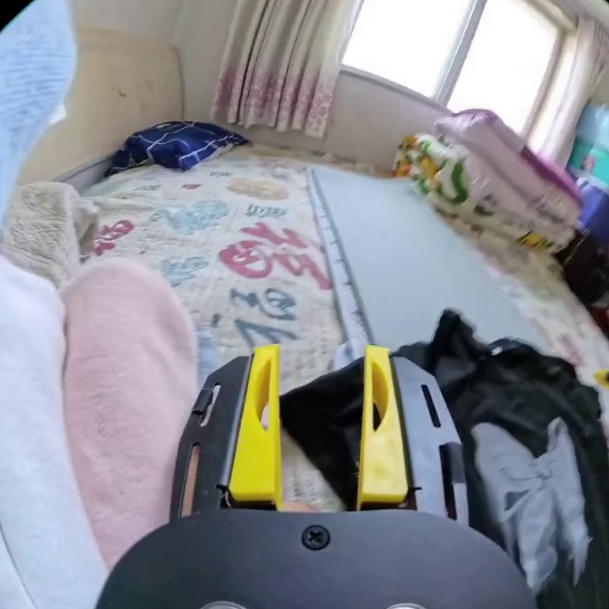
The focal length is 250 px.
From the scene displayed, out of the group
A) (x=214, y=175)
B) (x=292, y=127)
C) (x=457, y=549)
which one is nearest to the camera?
(x=457, y=549)

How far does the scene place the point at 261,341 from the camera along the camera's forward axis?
350mm

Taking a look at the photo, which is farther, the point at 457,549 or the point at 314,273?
the point at 314,273

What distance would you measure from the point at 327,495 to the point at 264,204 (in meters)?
0.685

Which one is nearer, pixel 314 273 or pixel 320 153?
pixel 314 273

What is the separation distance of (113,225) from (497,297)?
0.987 meters

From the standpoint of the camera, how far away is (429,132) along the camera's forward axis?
1.332 meters

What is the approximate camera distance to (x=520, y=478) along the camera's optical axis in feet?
0.707

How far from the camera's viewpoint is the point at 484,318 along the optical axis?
18.74 inches

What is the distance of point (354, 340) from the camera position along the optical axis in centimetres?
36.1

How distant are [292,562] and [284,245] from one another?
20.92 inches

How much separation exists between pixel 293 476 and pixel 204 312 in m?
0.257

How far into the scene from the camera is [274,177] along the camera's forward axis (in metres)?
0.912

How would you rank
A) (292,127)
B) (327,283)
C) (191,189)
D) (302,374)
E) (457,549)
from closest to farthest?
(457,549) → (302,374) → (327,283) → (191,189) → (292,127)

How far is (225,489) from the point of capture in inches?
2.22

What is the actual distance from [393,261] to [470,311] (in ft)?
0.690

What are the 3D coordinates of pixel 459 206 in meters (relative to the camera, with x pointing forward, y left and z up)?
(1.010, -0.716, 0.487)

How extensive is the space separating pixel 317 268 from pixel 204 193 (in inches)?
17.61

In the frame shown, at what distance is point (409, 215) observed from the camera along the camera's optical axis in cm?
86.1

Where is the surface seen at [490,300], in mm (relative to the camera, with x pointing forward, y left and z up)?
(546, -483, 24)

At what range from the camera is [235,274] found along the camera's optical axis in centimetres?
43.5

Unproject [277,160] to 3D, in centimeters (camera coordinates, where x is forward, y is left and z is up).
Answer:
(115.9, 14.0, 72.5)

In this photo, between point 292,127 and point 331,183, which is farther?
point 292,127
